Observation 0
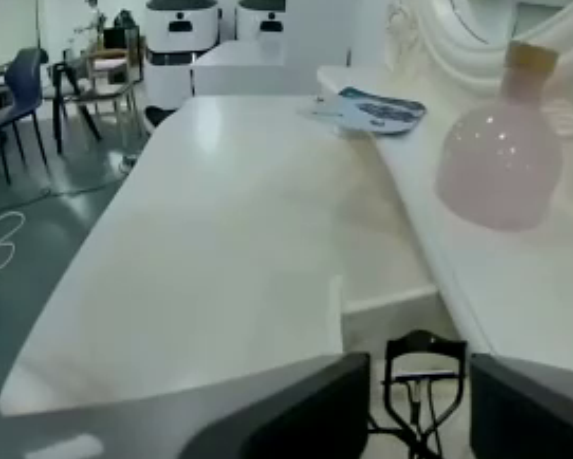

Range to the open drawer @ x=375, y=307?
15.1 centimetres, roughly.
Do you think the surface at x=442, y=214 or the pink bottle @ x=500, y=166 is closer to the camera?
The pink bottle @ x=500, y=166, it seems.
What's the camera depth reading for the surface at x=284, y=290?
It's 26.6 centimetres away.
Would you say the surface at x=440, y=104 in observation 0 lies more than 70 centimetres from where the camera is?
no
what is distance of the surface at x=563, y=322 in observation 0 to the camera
About 10.2 centimetres from the camera.
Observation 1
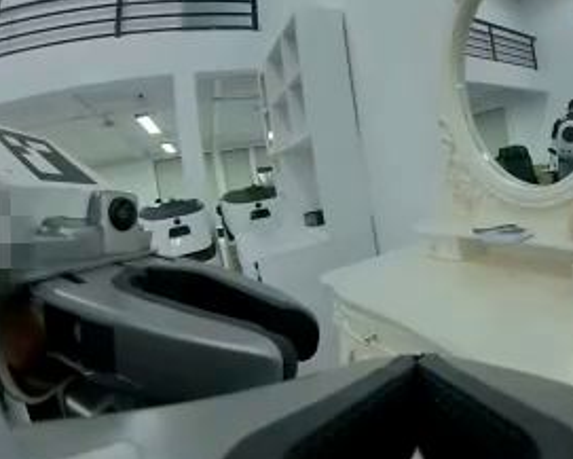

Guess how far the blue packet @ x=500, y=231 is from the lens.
It's roughly 62.0 centimetres from the lens.
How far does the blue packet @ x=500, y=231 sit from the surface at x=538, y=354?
Around 36.5 centimetres, point to point.
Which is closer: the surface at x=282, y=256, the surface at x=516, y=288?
The surface at x=516, y=288, it seems.
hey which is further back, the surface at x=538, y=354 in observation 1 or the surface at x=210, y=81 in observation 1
the surface at x=210, y=81 in observation 1
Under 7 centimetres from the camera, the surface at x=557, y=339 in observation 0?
no
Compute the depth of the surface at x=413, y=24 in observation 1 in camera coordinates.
Estimated at 93.8 centimetres.
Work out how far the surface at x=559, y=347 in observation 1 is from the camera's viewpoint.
32.7 centimetres or so.
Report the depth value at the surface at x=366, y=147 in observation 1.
Roughly 149.4 centimetres from the viewpoint.
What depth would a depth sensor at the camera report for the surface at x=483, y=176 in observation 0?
About 15.3 centimetres.
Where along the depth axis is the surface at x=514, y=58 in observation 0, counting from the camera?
Somewhere near 12.3 centimetres.
